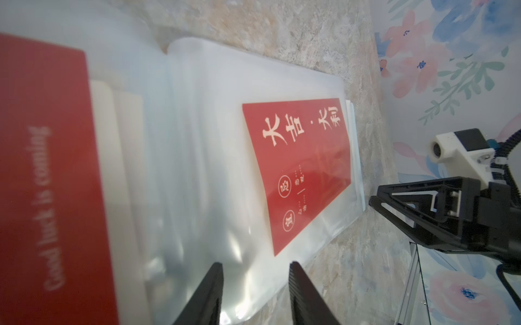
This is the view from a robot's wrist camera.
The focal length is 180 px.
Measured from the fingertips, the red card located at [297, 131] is 0.095 metres away.
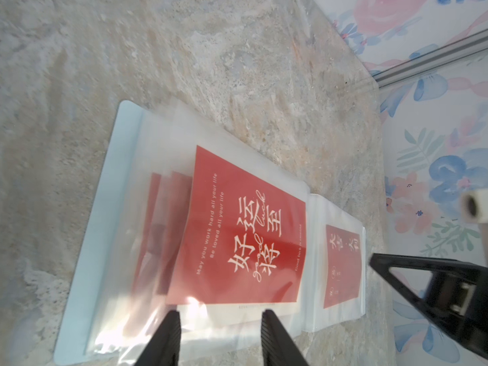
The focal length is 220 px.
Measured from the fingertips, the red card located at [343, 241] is 0.290 metres away.
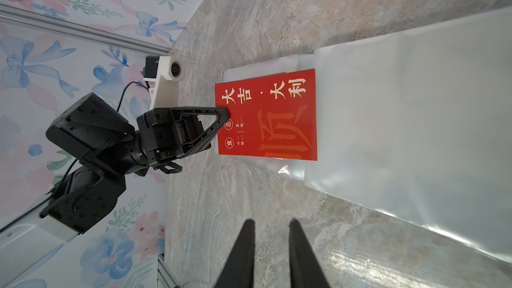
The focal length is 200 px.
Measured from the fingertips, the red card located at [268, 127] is 0.160 metres away.
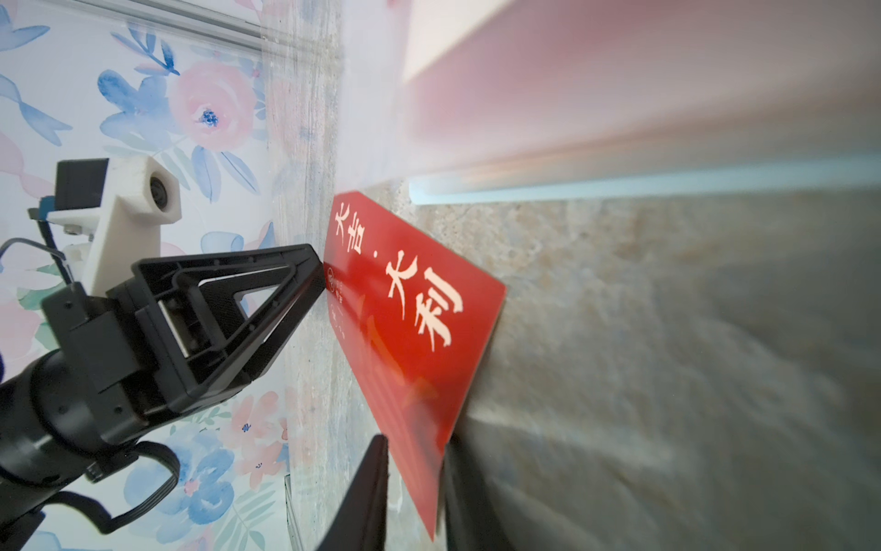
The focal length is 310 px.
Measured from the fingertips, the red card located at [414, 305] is 0.044 metres away.
